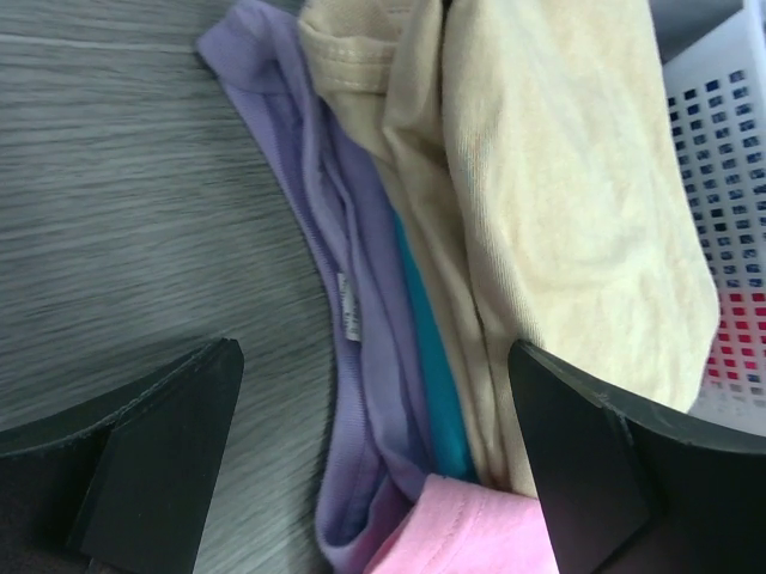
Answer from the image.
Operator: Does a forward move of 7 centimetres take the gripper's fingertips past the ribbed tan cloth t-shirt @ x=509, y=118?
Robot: Yes
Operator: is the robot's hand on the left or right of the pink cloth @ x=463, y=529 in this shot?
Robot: Left
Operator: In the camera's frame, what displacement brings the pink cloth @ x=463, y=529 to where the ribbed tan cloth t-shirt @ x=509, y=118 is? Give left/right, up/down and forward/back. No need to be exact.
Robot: Right 1 centimetre, up 12 centimetres and back 3 centimetres
